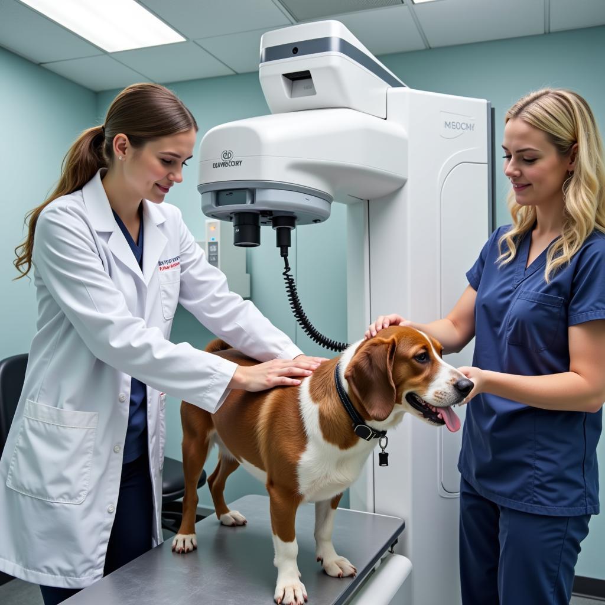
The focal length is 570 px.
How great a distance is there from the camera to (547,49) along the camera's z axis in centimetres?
248

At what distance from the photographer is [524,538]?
1133mm

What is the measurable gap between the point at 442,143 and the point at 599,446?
1695 mm

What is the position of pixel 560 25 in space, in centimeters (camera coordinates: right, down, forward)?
(108, -116, 239)

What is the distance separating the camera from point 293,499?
3.47 ft

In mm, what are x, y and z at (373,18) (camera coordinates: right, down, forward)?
(290, -1159, 2328)

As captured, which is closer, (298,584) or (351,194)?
(298,584)

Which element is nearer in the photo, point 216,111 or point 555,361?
point 555,361

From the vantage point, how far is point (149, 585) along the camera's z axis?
1.07m

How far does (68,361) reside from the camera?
114 cm

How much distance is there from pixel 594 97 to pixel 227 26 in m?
1.58

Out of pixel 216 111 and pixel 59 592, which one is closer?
pixel 59 592

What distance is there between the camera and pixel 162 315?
4.29ft

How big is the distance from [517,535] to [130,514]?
2.68 feet

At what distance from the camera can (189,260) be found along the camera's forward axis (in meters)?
1.43

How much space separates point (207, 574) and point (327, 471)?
32 centimetres

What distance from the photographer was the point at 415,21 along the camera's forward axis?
2.37 metres

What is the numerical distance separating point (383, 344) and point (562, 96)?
2.09 ft

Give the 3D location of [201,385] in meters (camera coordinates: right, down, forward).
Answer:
(-0.19, 0.16, 1.09)

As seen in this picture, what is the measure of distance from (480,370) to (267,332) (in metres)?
0.51

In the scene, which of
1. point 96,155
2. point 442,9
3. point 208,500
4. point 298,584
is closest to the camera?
point 298,584

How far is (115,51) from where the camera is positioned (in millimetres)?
2703

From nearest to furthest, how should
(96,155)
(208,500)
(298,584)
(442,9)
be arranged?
(298,584) → (96,155) → (442,9) → (208,500)
